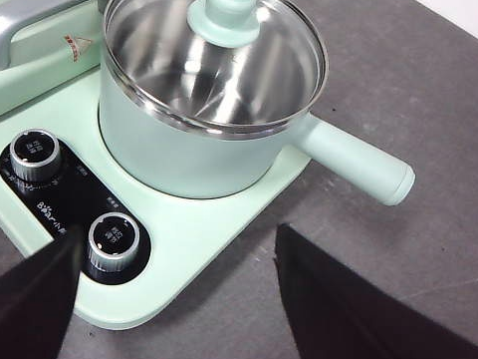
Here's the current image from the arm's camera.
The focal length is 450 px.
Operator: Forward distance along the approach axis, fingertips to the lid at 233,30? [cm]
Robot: 18.4 cm from the fingertips.
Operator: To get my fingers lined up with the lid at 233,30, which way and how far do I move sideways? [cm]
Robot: 3.4 cm right, roughly.
